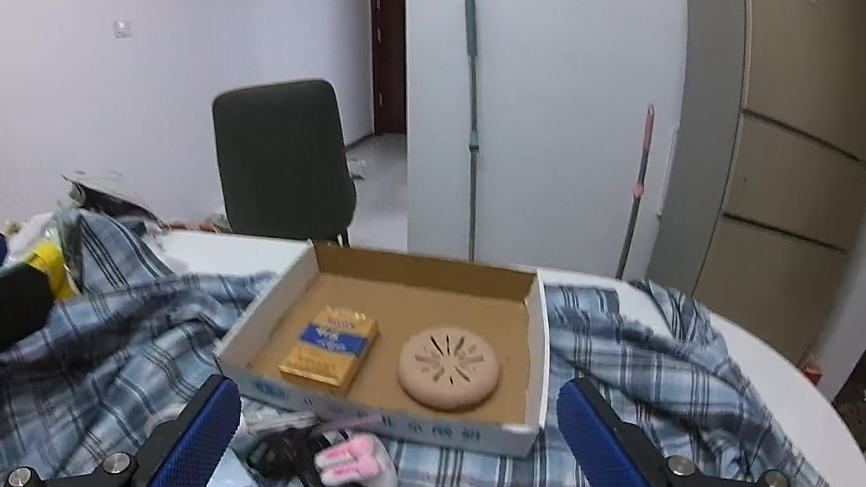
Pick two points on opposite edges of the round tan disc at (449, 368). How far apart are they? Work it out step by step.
True size ~ 8.0 cm
Opposite edges: (398, 368), (499, 368)
Apparent size = 499 - 398 = 101 px
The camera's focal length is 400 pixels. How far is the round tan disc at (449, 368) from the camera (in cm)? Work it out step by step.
Depth = focal length * true size / apparent size = 400 * 8.0 / 101 = 31.7 cm
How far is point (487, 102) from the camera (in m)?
1.236
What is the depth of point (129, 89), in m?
1.417
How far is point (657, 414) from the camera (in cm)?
26.1
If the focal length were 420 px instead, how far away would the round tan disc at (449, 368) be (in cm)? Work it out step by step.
Depth = focal length * true size / apparent size = 420 * 8.0 / 101 = 33.3 cm
